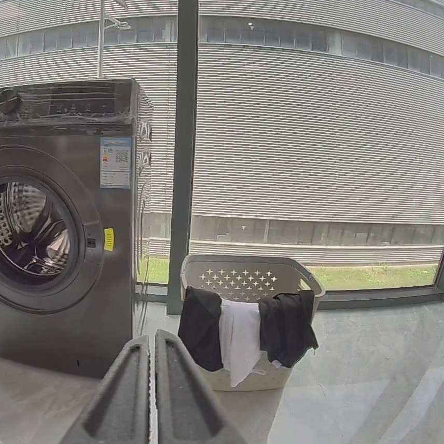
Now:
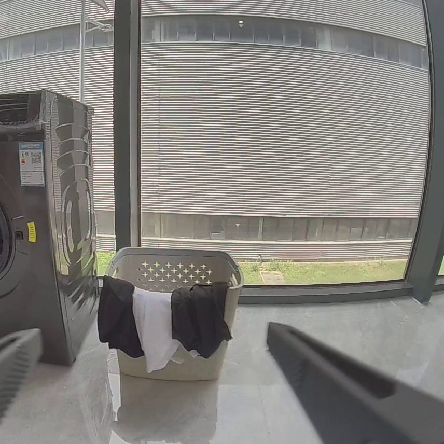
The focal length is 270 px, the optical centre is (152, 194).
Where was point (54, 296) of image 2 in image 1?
[127, 308]
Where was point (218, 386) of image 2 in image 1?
[284, 393]
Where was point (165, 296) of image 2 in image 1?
[252, 307]
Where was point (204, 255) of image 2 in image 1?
[268, 262]
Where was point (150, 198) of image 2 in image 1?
[203, 201]
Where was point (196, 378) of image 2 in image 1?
[266, 387]
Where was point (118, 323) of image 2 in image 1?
[205, 337]
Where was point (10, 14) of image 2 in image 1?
[51, 0]
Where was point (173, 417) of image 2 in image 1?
[250, 428]
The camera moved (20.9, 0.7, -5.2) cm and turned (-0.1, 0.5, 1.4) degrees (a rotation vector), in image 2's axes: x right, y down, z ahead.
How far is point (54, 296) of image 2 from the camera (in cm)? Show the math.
Same point in image 1: (127, 308)
Lens distortion: too large to triangulate
Depth: about 69.4 cm
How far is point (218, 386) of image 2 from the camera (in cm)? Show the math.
Same point in image 1: (284, 393)
Lens distortion: too large to triangulate
Depth: about 69.6 cm
